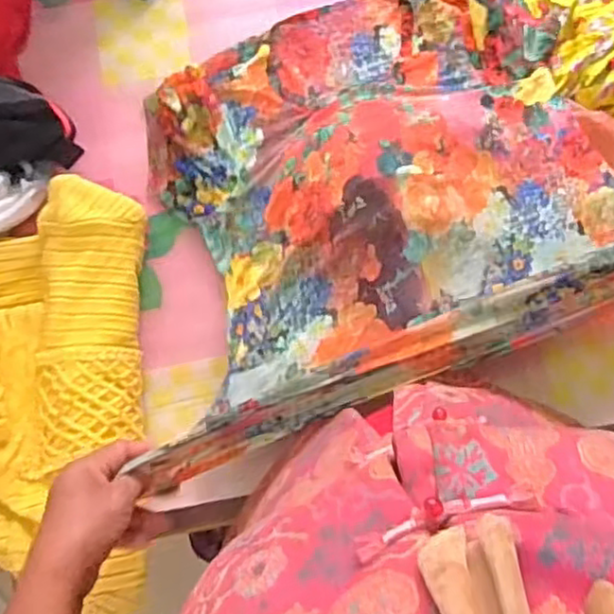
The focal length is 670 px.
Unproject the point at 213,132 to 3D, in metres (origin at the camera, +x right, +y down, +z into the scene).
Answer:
(-0.104, -0.198, 0.753)

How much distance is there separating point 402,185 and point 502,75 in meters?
0.200

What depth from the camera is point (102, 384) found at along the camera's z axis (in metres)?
0.707

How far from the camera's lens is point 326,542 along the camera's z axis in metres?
0.324

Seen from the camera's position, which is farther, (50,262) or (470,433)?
(50,262)

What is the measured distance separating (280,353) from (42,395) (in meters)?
0.240

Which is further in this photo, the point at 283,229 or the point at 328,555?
the point at 283,229

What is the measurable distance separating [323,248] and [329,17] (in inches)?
11.74

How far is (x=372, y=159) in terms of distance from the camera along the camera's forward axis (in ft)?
2.185

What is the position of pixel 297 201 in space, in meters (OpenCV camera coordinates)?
(-0.009, -0.112, 0.695)

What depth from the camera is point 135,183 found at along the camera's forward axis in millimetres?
787

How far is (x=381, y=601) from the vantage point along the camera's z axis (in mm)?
279

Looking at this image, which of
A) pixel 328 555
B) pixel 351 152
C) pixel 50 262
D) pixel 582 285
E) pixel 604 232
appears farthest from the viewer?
pixel 50 262

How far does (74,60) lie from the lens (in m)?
0.828

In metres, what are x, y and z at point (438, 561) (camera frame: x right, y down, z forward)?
(0.052, 0.098, 0.269)

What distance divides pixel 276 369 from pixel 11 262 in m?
0.316

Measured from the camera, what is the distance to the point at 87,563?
0.500m

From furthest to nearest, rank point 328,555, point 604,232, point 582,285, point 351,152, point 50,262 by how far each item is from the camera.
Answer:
1. point 50,262
2. point 351,152
3. point 604,232
4. point 582,285
5. point 328,555

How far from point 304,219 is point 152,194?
20.4 cm

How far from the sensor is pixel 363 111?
689 mm

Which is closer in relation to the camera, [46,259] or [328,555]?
[328,555]

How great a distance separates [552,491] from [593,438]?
4.7cm

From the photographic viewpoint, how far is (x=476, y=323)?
0.493m
